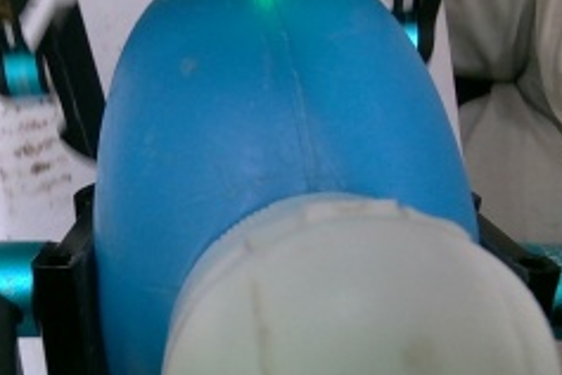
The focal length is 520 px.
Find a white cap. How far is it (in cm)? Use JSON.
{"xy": [363, 366], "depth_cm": 5.4}
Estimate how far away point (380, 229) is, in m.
0.06
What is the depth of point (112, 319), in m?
0.08
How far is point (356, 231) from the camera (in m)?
0.06
